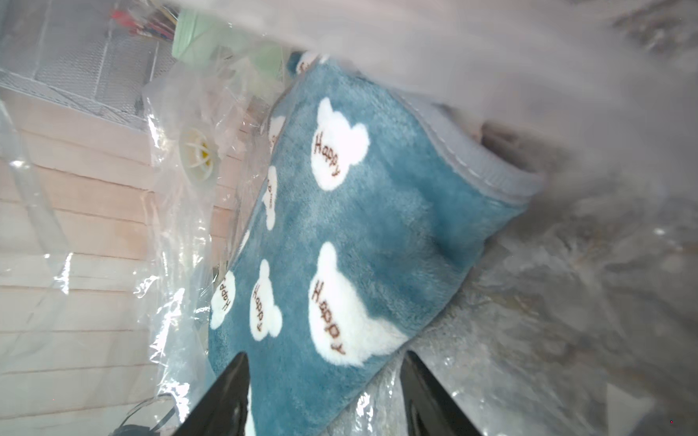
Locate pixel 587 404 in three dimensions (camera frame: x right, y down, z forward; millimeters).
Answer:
(78, 57, 94)

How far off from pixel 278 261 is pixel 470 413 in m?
0.151

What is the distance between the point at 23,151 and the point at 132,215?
0.187m

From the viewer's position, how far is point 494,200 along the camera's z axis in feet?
0.346

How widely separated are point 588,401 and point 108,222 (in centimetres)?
68.5

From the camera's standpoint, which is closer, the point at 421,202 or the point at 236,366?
the point at 236,366

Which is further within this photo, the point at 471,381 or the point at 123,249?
the point at 123,249

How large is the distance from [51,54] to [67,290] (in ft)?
1.262

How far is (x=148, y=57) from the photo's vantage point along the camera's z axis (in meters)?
0.443

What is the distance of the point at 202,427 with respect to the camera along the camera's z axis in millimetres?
62

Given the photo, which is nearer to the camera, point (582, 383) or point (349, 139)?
point (582, 383)

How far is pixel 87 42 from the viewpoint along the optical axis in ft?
1.300

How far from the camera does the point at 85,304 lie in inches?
18.68

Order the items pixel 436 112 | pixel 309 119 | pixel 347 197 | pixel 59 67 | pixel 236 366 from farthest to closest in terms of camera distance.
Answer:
pixel 59 67 > pixel 309 119 > pixel 347 197 > pixel 436 112 > pixel 236 366

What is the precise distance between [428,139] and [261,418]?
212mm

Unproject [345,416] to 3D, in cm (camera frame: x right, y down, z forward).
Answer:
(-0.3, 12.4, 17.8)

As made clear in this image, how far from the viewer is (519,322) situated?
4.41 inches

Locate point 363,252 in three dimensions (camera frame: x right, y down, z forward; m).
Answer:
(0.007, 0.017, 0.138)

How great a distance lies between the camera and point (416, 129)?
11.4 centimetres

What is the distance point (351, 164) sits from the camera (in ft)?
0.491

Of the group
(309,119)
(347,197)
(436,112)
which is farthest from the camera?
(309,119)

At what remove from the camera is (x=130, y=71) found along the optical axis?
431 millimetres

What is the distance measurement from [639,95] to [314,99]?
0.542ft
